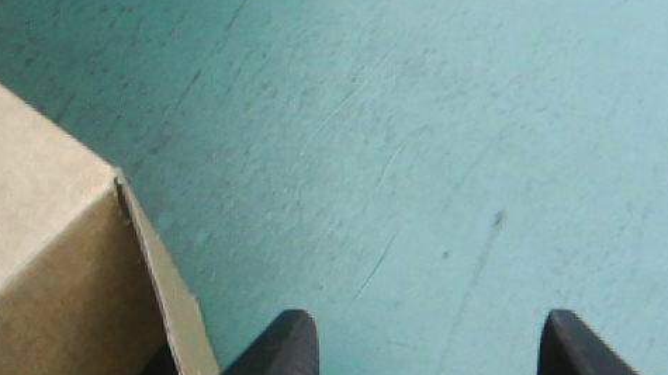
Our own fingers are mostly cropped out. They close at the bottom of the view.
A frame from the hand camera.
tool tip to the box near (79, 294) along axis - 7.6 centimeters
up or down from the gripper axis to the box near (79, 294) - down
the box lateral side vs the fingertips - left
